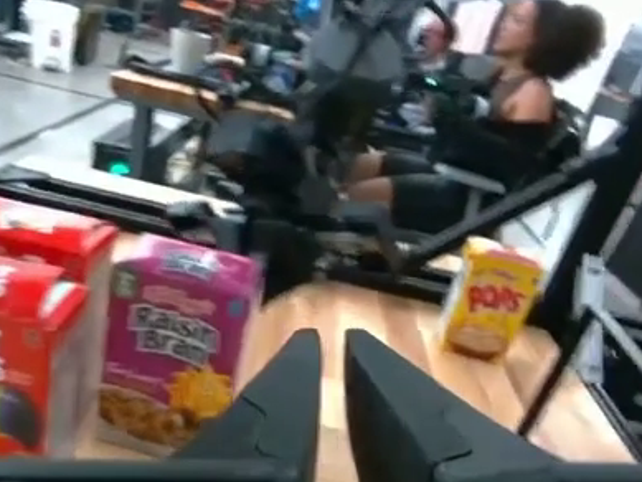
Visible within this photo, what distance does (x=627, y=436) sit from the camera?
1.728 feet

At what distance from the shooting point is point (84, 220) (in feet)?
0.929

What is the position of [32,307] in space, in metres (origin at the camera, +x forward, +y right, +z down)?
(0.208, -0.117, 0.027)

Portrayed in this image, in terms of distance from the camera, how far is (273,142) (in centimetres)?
35.1

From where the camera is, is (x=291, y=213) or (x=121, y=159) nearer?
(x=291, y=213)

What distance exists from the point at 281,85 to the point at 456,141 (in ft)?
1.772

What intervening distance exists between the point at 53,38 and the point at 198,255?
16.393ft

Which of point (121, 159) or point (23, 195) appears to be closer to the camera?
point (23, 195)

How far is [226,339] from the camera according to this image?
0.886 ft

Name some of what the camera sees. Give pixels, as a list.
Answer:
- table [332,354]

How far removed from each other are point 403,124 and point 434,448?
1.627 metres

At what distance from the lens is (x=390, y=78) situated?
36.8 centimetres

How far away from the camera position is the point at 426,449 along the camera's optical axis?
62 mm

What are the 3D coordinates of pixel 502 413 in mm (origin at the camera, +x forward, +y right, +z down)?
(508, 171, 163)

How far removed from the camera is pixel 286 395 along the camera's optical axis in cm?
7.3

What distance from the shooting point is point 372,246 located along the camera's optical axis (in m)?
0.351

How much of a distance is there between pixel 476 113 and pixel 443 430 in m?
1.513

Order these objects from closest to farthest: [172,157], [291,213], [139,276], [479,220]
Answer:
[139,276], [291,213], [479,220], [172,157]
